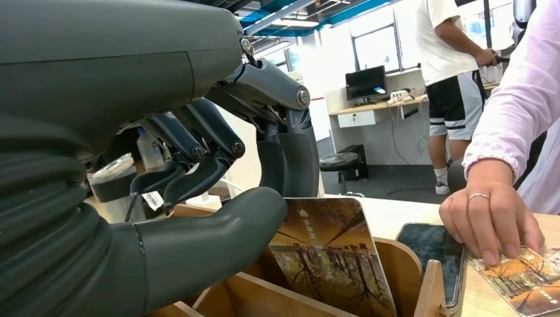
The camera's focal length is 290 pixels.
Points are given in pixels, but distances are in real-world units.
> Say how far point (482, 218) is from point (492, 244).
Approx. 2.6 cm
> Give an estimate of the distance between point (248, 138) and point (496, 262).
Approx. 34.2 cm
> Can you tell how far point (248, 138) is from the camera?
Approx. 45.2 cm
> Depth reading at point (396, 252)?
Approx. 11.3 cm
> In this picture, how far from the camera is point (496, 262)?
Approx. 27.9 cm
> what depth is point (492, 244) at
Approx. 28.2 cm
